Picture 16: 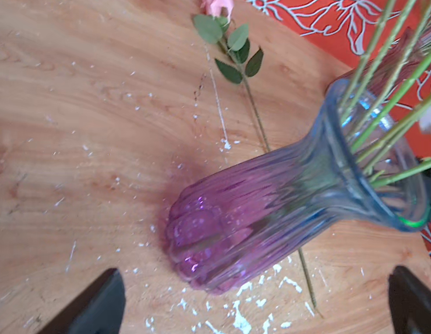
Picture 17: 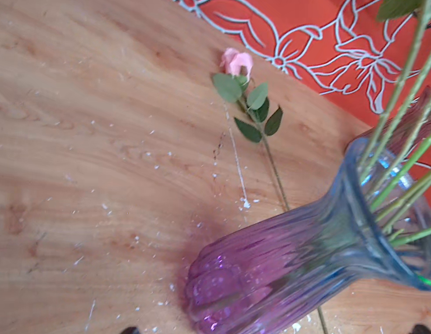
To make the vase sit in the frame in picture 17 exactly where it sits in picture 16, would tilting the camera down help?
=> Yes.
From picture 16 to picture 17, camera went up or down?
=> Up.
